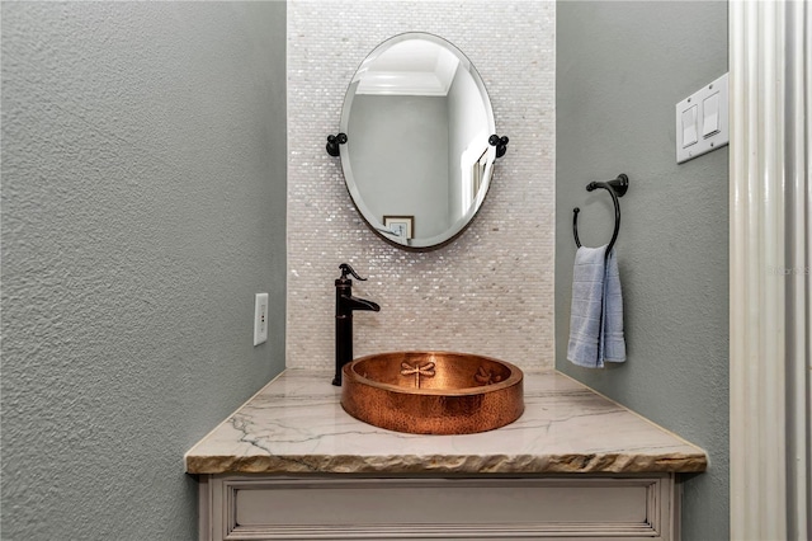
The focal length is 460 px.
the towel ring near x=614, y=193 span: 19.2 cm
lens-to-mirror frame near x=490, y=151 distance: 133.5 cm
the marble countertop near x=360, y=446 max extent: 94.7 cm
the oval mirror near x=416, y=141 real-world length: 62.0 cm
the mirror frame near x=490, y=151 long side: 62.3 cm
